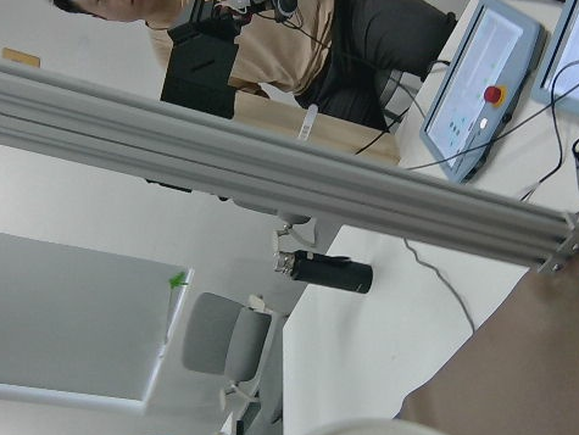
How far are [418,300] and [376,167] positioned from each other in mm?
629

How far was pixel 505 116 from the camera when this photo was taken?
2.898ft

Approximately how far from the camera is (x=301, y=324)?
1.703m

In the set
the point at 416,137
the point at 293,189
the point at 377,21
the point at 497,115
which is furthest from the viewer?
the point at 377,21

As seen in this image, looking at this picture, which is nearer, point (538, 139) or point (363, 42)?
point (538, 139)

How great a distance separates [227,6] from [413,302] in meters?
0.670

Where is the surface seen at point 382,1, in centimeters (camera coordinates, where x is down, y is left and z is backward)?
(-54.7, -23.4, -139.5)

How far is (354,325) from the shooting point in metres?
1.336

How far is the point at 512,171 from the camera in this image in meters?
0.868

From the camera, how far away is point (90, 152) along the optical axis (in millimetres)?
455

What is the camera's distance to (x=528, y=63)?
2.754 ft

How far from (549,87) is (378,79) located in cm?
84.8

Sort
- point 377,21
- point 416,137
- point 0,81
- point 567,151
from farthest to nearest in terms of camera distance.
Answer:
point 377,21 → point 416,137 → point 567,151 → point 0,81

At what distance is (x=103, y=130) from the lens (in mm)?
445

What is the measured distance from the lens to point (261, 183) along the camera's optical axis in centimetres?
48.3

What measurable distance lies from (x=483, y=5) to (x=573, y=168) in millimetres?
400

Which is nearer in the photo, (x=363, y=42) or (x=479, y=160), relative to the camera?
(x=479, y=160)

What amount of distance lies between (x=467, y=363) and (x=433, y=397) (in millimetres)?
87

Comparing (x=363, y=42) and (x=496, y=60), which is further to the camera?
(x=363, y=42)

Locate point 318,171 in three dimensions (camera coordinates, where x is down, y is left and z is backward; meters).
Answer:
(-0.040, -0.025, -0.479)

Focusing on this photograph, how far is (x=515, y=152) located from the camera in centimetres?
87.3

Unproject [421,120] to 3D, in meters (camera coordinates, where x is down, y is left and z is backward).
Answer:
(-0.213, -0.287, -1.208)

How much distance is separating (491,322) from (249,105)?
28.79 inches
